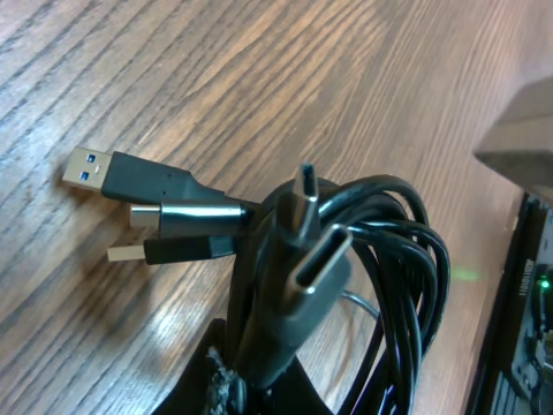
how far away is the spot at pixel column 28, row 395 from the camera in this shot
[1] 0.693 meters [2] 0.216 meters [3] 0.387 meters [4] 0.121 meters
4
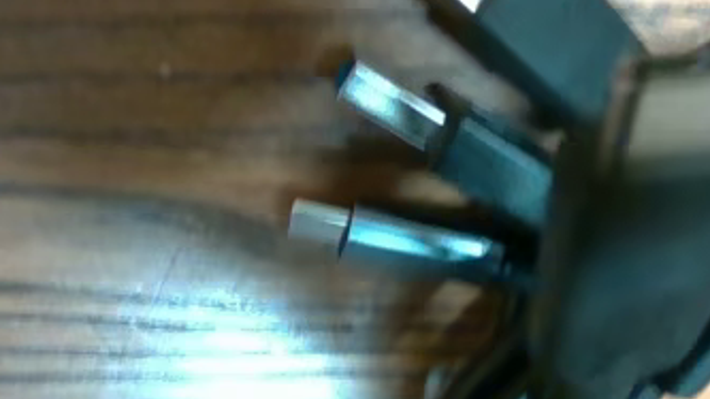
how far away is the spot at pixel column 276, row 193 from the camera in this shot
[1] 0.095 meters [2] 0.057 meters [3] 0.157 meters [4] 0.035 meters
1
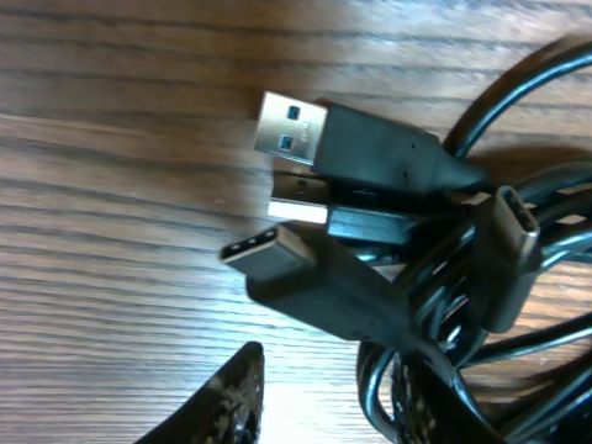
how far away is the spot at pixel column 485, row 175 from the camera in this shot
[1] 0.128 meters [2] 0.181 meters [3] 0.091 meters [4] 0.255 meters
3
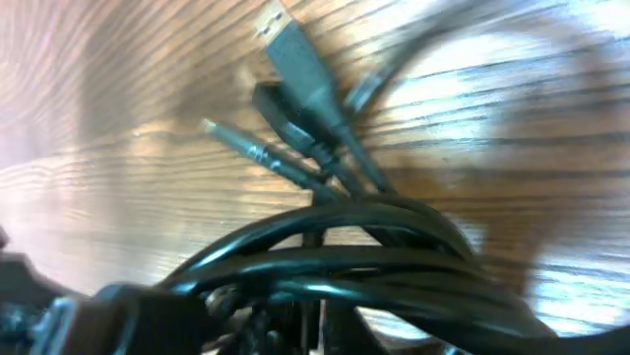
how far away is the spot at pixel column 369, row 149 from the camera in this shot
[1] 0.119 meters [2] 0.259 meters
1
